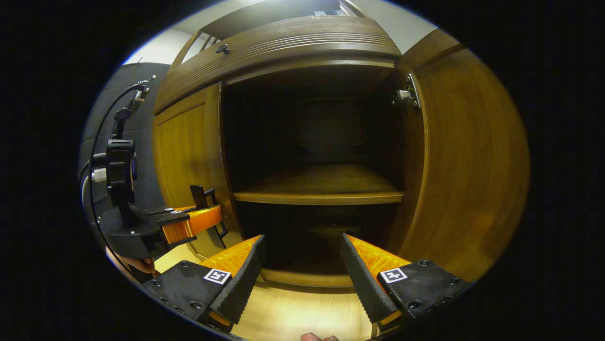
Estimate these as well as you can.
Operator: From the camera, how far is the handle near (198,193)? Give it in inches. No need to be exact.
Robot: That's 7 in.
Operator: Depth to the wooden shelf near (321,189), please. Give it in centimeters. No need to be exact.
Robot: I'd say 23 cm.
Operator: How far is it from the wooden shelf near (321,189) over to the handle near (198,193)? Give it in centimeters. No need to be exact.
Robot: Approximately 19 cm.
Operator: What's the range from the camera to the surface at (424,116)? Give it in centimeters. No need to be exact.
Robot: It's 11 cm away.
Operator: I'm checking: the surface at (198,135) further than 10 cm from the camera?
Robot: Yep.
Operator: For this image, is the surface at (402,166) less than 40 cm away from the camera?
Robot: Yep.
